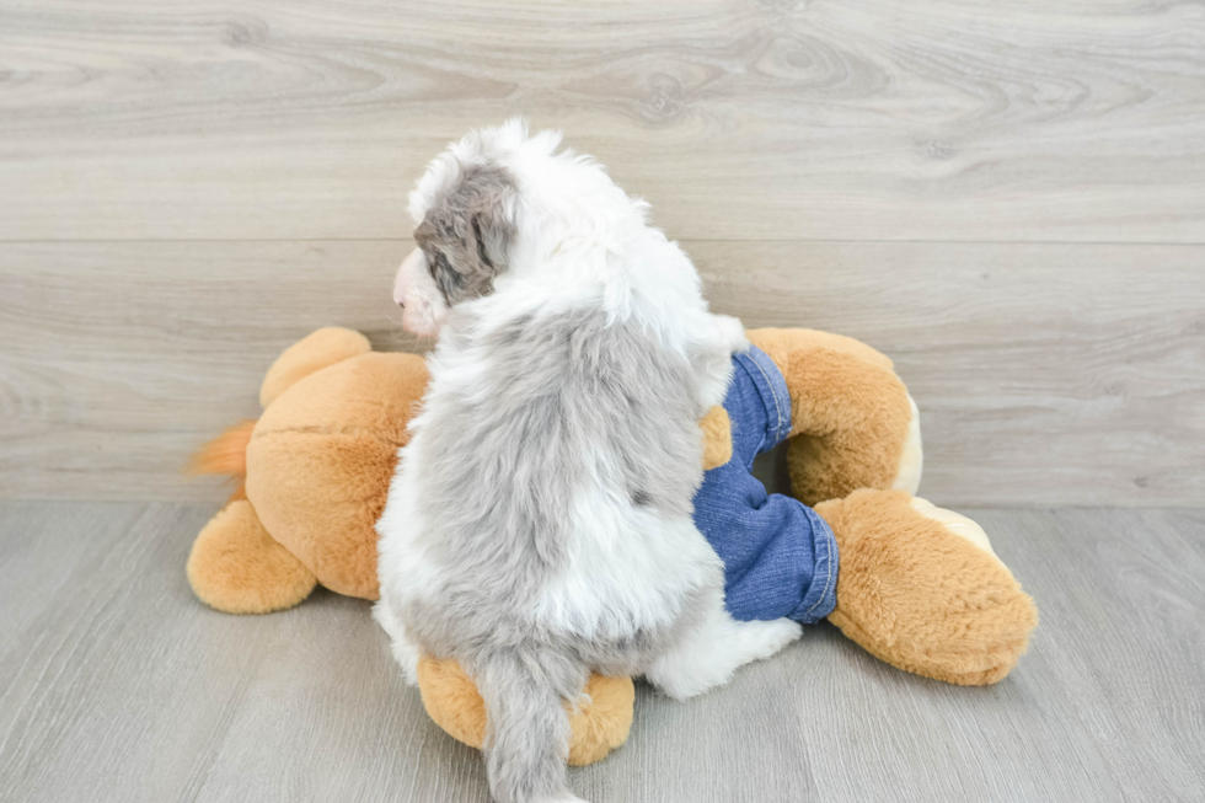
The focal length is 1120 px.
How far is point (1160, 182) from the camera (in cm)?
67.8
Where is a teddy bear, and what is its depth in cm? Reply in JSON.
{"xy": [759, 531], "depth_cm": 60.1}
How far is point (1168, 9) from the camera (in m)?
0.64
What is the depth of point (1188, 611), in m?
0.67
